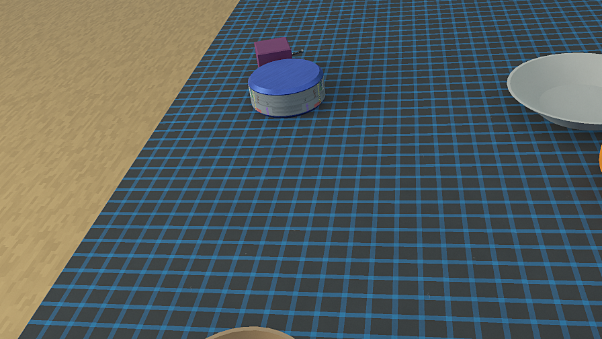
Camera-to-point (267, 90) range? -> About 62.7 centimetres
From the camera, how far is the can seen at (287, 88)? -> About 62.3 centimetres
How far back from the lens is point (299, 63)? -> About 67.1 centimetres
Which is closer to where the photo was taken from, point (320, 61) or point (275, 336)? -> Point (275, 336)
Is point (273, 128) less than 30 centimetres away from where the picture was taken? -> Nope
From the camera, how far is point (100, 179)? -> About 188.6 centimetres
